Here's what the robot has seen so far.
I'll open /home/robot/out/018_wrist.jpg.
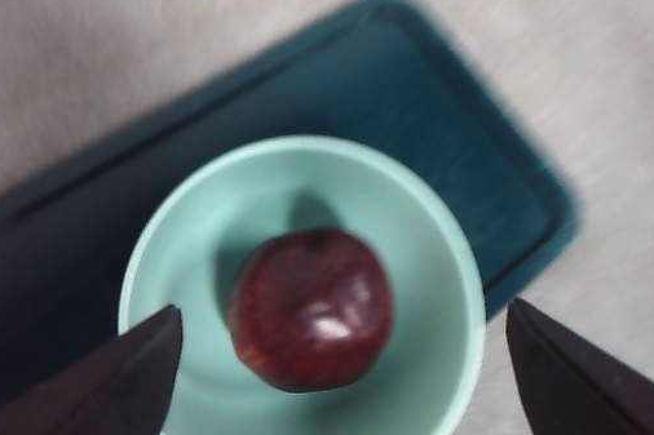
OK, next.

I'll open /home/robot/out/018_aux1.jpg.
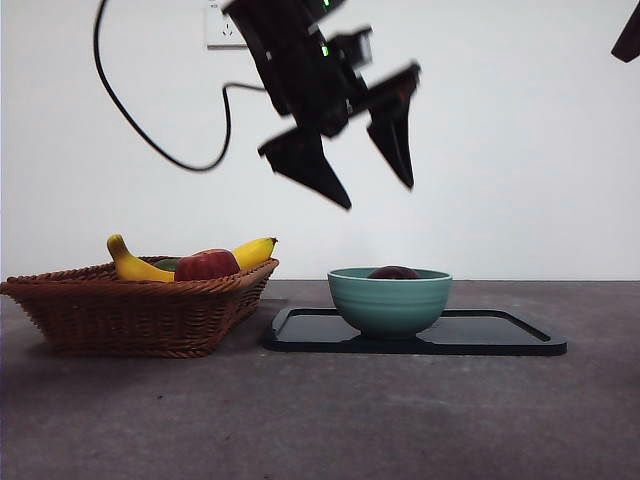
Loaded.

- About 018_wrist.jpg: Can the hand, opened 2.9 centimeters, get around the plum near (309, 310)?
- no
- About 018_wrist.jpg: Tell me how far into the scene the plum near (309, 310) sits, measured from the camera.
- about 20.7 centimeters
